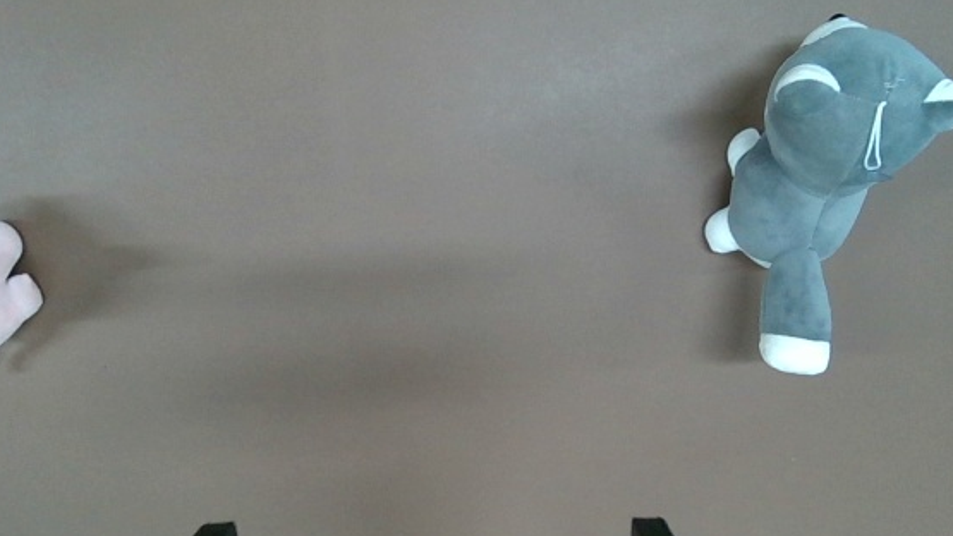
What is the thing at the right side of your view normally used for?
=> Playing with or cuddling.
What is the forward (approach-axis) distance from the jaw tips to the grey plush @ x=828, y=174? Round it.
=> 32 cm
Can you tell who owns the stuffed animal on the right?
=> No, I can't tell from the picture who owns it.
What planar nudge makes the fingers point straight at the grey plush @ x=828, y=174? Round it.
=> right by 27 cm; up by 10 cm
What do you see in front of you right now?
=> I see a grey and white stuffed animal lying on a plain brownish surface at the right, with part of a pale pink object at the left edge and two dark tips at the bottom.
